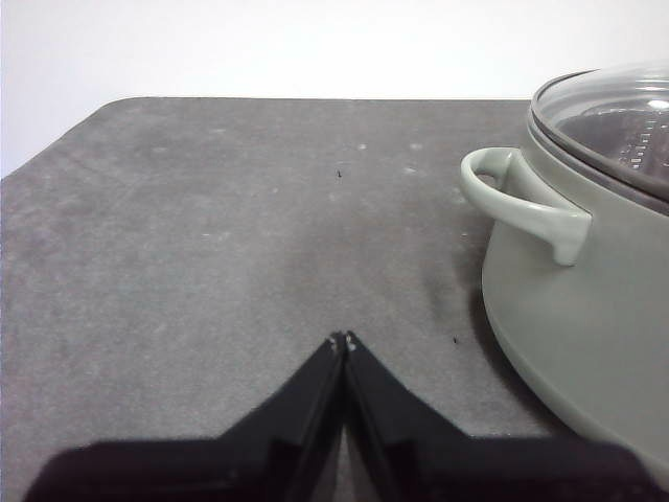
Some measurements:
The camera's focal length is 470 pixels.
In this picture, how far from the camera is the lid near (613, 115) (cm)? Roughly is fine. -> 30 cm.
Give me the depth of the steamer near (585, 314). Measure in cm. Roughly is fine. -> 20 cm.
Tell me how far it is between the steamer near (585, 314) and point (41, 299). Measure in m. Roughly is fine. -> 0.34 m.
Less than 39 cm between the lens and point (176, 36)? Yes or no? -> No.
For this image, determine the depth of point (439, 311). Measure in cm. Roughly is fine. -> 33 cm.
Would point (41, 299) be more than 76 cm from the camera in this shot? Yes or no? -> No.
